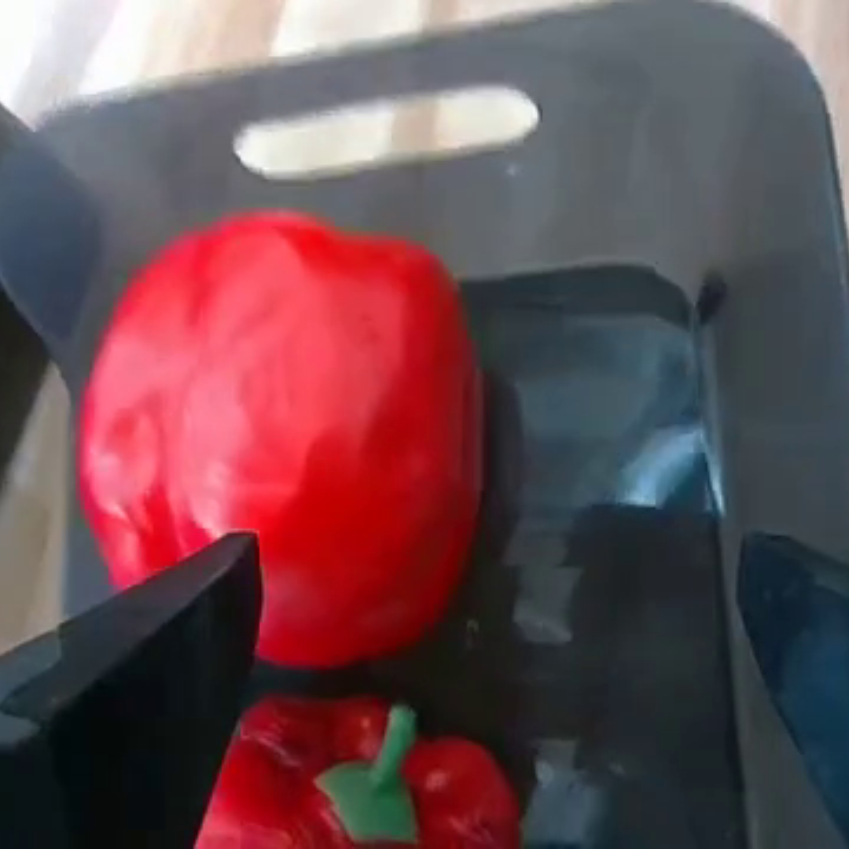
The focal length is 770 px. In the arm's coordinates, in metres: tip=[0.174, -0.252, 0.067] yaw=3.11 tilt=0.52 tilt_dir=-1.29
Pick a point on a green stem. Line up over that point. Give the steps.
Green stem: pixel (395, 767)
Spot straight below the gripper: (535, 557)
Error right in the picture ≈ -0.025 m
Error up in the picture ≈ -0.040 m
Picture right, in the arm's axes = (cos(yaw), sin(yaw)) = (cos(3.11), sin(3.11)) = (-1.000, 0.032)
Picture up, in the arm's axes = (-sin(yaw), cos(yaw)) = (-0.032, -1.000)
Move = error right · picture right + error up · picture up = -0.025 · (-1.000, 0.032) + (-0.040) · (-0.032, -1.000) = (0.026, 0.039) m
New position = tip + move = (0.174, -0.252) + (0.026, 0.039) = (0.200, -0.213) m
Distance to move = √(0.026² + 0.039²) = 0.047 m
Lined up to begin with (within 0.02 m)? 0.047 ≥ 0.02, so no
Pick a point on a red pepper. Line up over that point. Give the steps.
Red pepper: pixel (331, 781)
Spot straight below the gripper: (535, 557)
Error right in the picture ≈ -0.036 m
Error up in the picture ≈ -0.041 m
Picture right, in the arm's axes = (cos(yaw), sin(yaw)) = (cos(3.11), sin(3.11)) = (-1.000, 0.032)
Picture up, in the arm's axes = (-sin(yaw), cos(yaw)) = (-0.032, -1.000)
Move = error right · picture right + error up · picture up = -0.036 · (-1.000, 0.032) + (-0.041) · (-0.032, -1.000) = (0.037, 0.040) m
New position = tip + move = (0.174, -0.252) + (0.037, 0.040) = (0.211, -0.212) m
Distance to move = √(0.037² + 0.040²) = 0.054 m
Lined up to begin with (within 0.02 m)? 0.054 ≥ 0.02, so no
